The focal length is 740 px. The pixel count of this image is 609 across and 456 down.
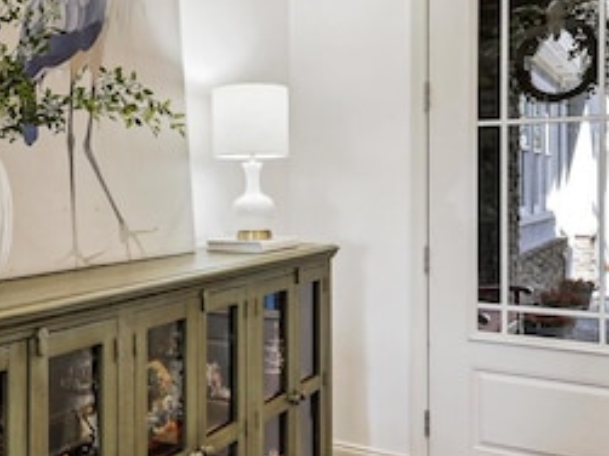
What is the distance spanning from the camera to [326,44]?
10.2 ft

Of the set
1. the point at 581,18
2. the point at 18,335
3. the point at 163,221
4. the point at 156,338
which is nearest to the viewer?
the point at 18,335

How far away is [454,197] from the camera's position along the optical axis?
9.52 feet

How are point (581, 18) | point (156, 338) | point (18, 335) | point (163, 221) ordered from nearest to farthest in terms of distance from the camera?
1. point (18, 335)
2. point (156, 338)
3. point (163, 221)
4. point (581, 18)

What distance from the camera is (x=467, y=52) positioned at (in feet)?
9.32

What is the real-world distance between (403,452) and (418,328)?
501mm

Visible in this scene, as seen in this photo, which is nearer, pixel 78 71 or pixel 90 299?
pixel 90 299

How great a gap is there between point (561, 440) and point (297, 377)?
1.04m

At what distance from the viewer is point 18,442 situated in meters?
1.38

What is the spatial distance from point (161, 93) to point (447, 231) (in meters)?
1.26

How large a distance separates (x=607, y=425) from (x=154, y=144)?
1.84m

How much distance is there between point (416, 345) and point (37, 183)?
5.61 ft

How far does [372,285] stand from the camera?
3068 mm

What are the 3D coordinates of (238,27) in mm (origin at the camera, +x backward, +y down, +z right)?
(-2815, -774, -258)

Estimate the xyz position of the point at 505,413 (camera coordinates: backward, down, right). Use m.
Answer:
(-2.87, 0.68, 0.73)

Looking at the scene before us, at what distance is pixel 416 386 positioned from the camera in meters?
3.00

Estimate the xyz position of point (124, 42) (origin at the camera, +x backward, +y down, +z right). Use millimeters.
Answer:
(-2111, -544, -528)

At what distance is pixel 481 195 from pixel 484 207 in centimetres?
5

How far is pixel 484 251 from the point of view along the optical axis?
287 cm

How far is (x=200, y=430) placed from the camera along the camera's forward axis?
6.25 ft

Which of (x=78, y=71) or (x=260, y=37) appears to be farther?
(x=260, y=37)

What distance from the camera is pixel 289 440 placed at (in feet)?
7.87
